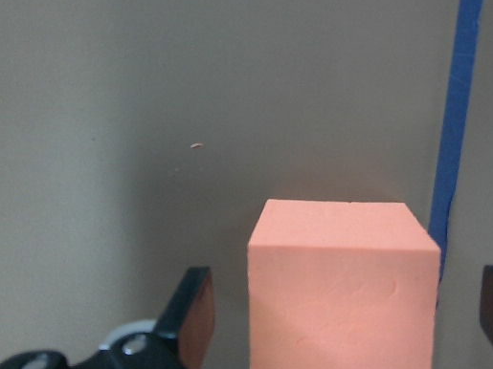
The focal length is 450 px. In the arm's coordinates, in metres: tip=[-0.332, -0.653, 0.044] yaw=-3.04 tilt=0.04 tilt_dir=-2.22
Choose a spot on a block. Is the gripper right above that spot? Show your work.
Block: at (345, 272)
Spot straight below the gripper: (345, 279)
Error right in the image ≈ -0.001 m
Error up in the image ≈ 0.008 m
Image right, in the arm's axes = (cos(yaw), sin(yaw)) = (cos(-3.04), sin(-3.04)) = (-0.995, -0.101)
Image up, in the arm's axes = (-sin(yaw), cos(yaw)) = (0.101, -0.995)
Move = error right · image right + error up · image up = -0.001 · (-0.995, -0.101) + 0.008 · (0.101, -0.995) = (0.002, -0.008) m
New position = tip + move = (-0.332, -0.653) + (0.002, -0.008) = (-0.330, -0.661) m
Length of the move = √(0.002² + (-0.008)²) = 0.008 m
Lined up (within 0.02 m)? 0.008 < 0.02, so yes
